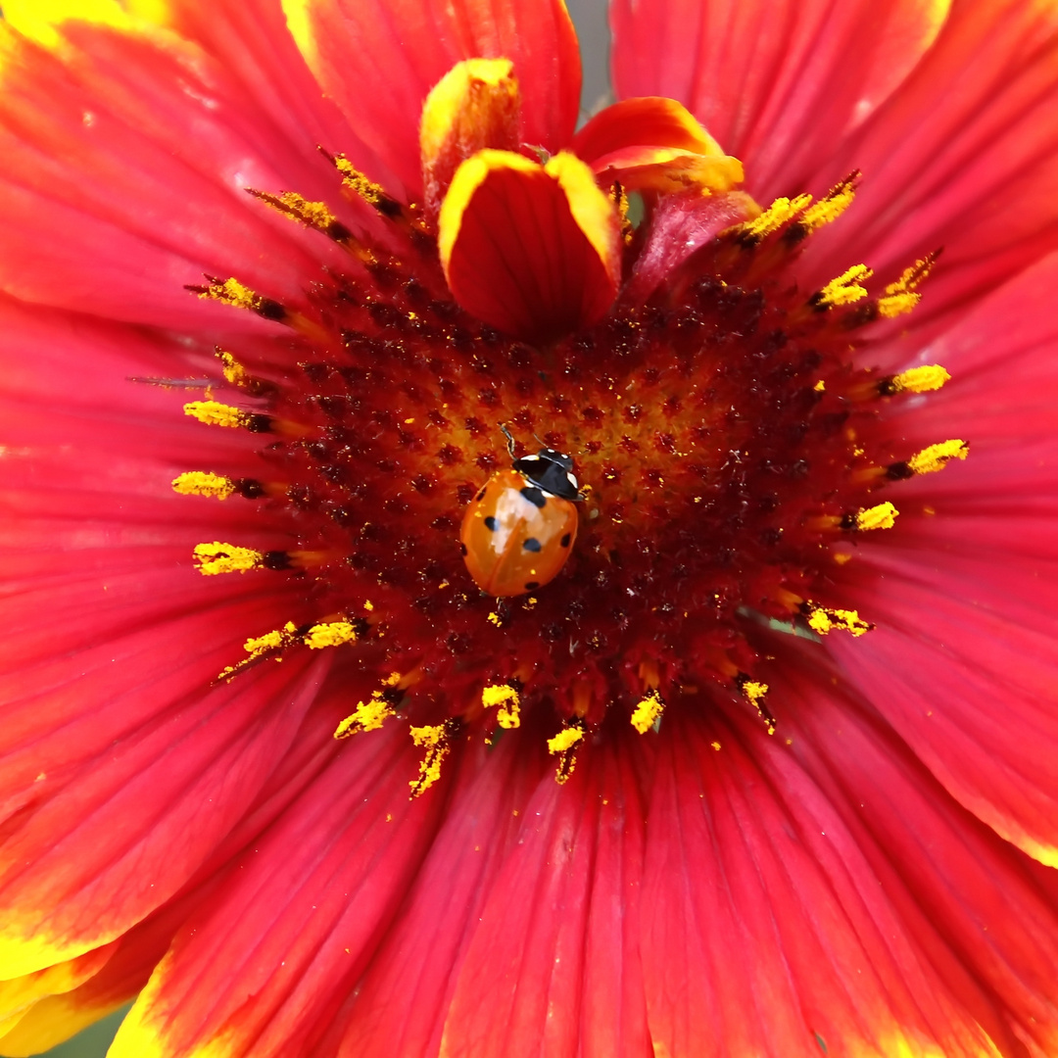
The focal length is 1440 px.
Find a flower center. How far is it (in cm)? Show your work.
Position in the image: (639, 427)
Edge pixels: (200, 550), (962, 444)
Size in pixels = √((962 − 200)² + (550 − 444)²) = 769 px
Real size ≈ 3.6 cm
Distance = focal length × real size ÷ size in pixels = 1440 × 3.6 ÷ 769 = 6.7 cm
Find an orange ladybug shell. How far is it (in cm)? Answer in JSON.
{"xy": [516, 534], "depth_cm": 6.1}
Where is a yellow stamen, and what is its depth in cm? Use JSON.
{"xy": [240, 298], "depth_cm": 7.0}
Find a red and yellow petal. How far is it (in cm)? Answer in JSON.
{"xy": [529, 243], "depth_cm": 6.2}
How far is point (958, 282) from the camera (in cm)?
7.0
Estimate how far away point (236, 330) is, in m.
0.07
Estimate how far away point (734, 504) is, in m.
0.07
